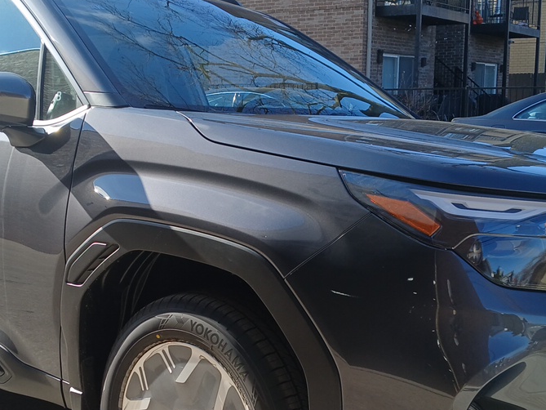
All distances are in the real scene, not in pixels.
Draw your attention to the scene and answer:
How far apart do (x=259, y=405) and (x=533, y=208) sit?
0.85 meters

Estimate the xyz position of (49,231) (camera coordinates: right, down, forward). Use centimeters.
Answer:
(-71, 8, 293)

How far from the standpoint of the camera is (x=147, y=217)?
2.65 m

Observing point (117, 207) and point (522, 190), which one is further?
point (117, 207)

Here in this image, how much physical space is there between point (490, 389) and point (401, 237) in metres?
0.41

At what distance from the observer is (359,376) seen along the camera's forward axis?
2283 millimetres

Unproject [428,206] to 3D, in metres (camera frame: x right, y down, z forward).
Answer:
(0.37, 0.00, 2.25)

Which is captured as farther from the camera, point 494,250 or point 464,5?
point 464,5

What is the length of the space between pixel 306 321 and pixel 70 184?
964 mm

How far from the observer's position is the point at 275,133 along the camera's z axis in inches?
101

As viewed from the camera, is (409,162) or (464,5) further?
(464,5)

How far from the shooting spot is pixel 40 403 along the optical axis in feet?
14.1

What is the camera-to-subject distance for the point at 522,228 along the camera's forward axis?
2221mm

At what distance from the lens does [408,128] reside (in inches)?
119

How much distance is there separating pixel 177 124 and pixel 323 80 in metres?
1.26

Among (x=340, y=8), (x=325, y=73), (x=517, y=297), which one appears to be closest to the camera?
(x=517, y=297)

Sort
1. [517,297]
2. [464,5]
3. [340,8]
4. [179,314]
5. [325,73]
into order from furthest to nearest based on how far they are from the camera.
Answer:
[464,5] → [340,8] → [325,73] → [179,314] → [517,297]

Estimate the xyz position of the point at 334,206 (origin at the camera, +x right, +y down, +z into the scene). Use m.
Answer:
(0.15, 0.00, 2.33)

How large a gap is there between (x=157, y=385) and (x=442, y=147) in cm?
106

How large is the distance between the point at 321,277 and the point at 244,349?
1.03ft

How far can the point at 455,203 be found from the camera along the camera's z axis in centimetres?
225

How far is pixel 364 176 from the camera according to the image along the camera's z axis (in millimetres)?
2335

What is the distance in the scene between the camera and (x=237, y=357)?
246cm
